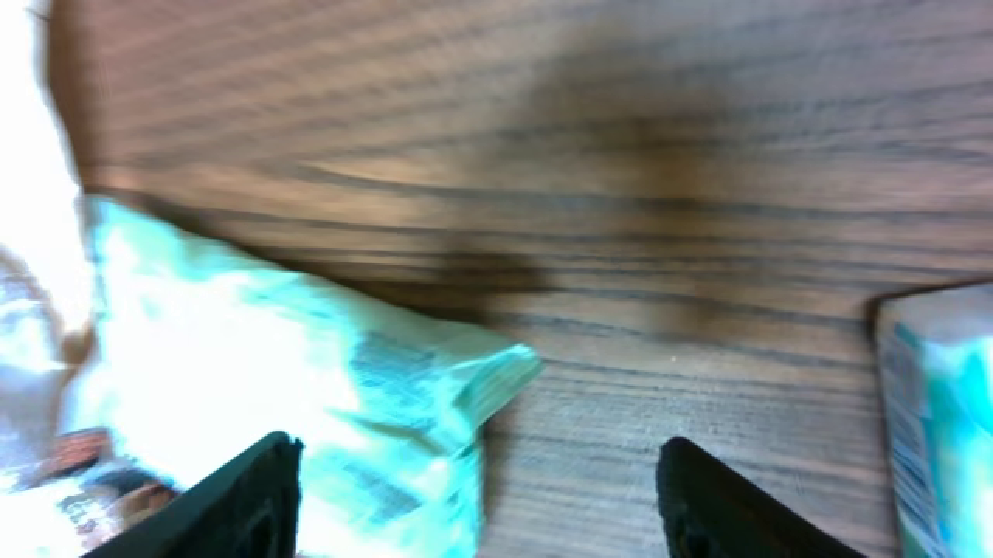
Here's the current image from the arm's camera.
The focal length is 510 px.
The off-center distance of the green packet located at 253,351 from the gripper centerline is 6.1 centimetres left.
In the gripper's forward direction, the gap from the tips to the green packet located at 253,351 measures 3.6 centimetres.
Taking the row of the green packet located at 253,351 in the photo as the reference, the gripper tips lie below it.
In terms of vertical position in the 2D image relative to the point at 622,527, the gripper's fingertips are further up.
